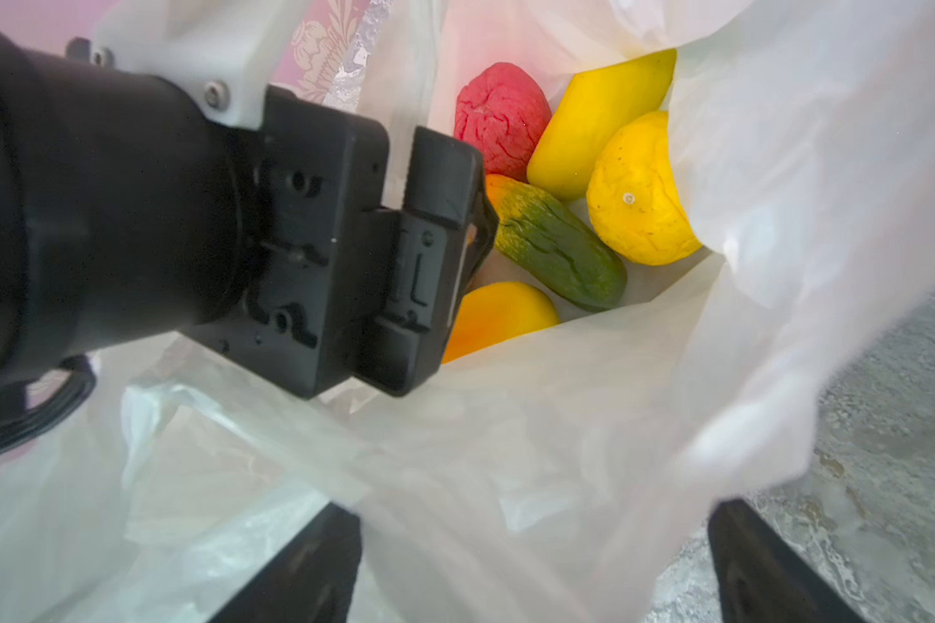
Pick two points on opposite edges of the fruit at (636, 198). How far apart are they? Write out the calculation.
Physical span: about 6.3 cm
Endpoints: (619, 130), (654, 265)
Apparent span = sqrt((654 - 619)^2 + (265 - 130)^2) = 139 px
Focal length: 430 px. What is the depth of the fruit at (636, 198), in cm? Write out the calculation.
Distance from the camera = focal length * physical span / apparent span = 430 * 6.3 / 139 = 19.5 cm
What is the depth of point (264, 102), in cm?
9.9
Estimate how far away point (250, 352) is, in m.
0.11
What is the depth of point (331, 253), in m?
0.10
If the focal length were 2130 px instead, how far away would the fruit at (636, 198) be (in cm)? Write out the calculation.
Distance from the camera = focal length * physical span / apparent span = 2130 * 6.3 / 139 = 96.5 cm
